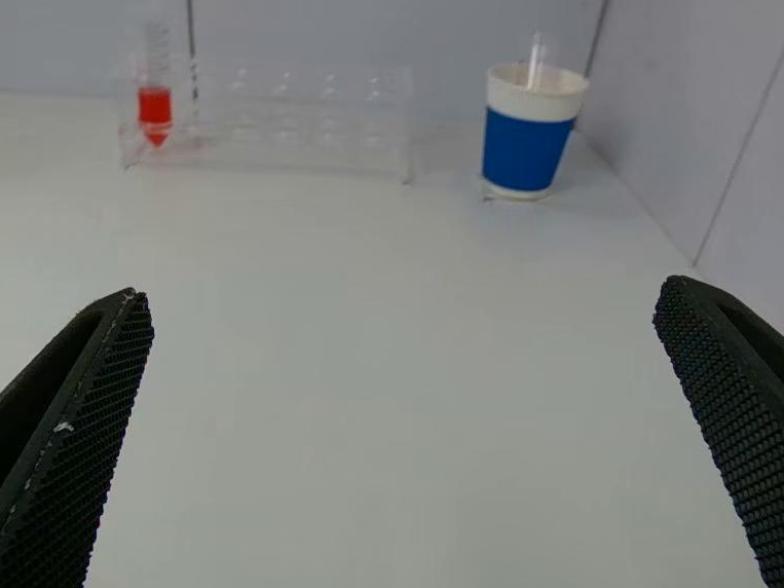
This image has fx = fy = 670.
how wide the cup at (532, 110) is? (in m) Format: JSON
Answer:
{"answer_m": 0.063}
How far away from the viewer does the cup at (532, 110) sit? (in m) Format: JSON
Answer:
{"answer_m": 0.493}
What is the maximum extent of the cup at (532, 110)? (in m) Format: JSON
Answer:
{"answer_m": 0.101}
